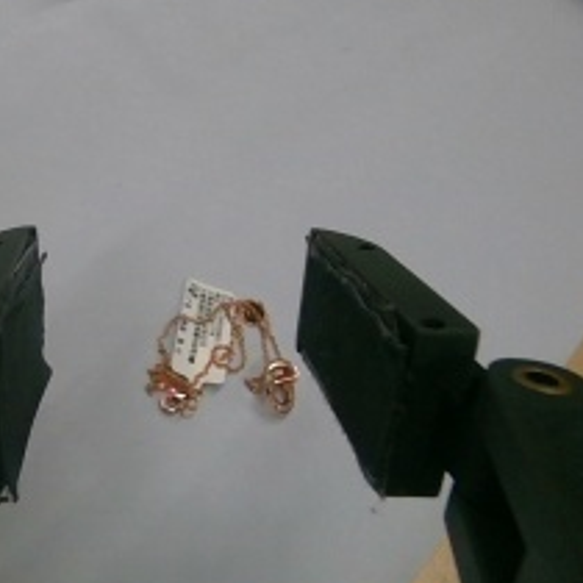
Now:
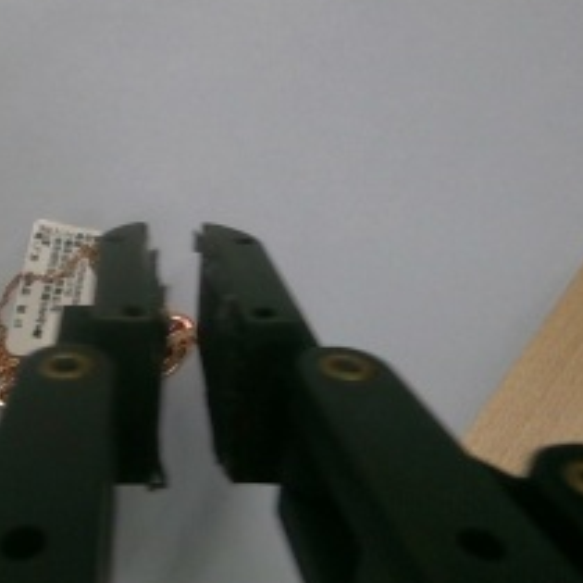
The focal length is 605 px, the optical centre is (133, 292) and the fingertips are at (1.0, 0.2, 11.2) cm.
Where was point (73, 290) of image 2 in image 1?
[215, 331]
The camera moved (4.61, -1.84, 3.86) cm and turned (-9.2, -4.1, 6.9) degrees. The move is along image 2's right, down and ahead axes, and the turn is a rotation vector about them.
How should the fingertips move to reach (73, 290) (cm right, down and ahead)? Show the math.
Same point in image 1: (215, 331)
Lens distortion: small
Without the rotation = (215, 331) rotated by (9.2, 4.1, -6.9) degrees = (258, 221)
Parallax in x = 258 − 73 = 185 px
Pixels from centre = 258 − 133 = 125 px
Depth = (focal length × move right − pixels from centre × move ahead) / parallax = (605 × 4.61 − 125 × 3.86) / 185 = (2789.05 − 482.5) / 185 = 2306.55 / 185 = 12.5 cm
Right of the camera = (x − centre x) × depth / focal length = (73 − 133) × 12.5 / 605 = -1.2 cm
Down from the camera = (y − centre y) × depth / focal length = (290 − 292) × 12.5 / 605 = 0.0 cm
From the fingertips = (right, down, depth) − fingertips = (-1.2, 0.0, 12.5) − (1.0, 0.2, 11.2) = (-2.2, -0.2, 1.3) cm
Between the fingers? maybe
